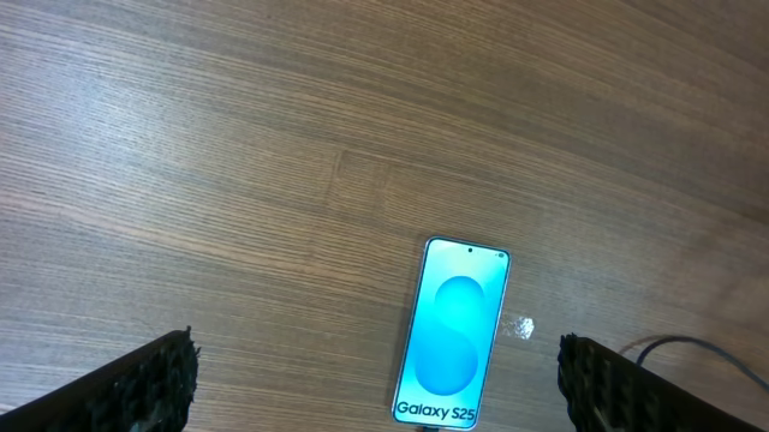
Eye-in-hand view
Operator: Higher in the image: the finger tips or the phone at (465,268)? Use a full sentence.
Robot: The phone at (465,268) is higher in the image.
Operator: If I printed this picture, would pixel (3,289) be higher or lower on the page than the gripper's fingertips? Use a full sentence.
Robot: In the picture, pixel (3,289) appears higher than the gripper's fingertips.
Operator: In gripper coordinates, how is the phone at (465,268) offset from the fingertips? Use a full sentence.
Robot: Shift 6.2 cm to the right, 9.6 cm down and 18.2 cm forward.
